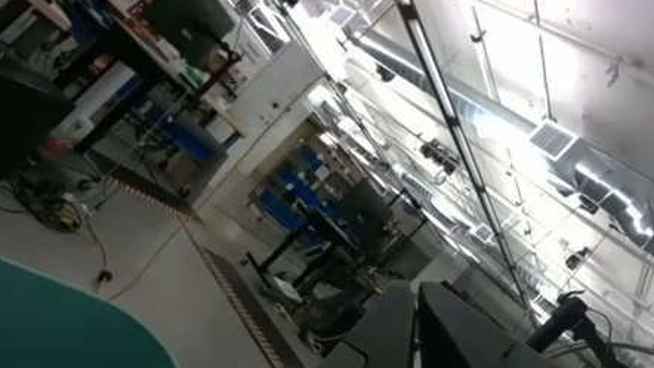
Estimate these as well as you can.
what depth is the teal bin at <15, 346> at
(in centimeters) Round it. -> 29 cm
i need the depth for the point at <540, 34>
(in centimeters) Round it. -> 348 cm
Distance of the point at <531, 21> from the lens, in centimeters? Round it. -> 345 cm
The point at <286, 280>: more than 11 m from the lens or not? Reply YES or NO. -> NO
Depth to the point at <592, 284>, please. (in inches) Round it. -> 193 in
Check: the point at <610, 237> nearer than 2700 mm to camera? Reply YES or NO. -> NO
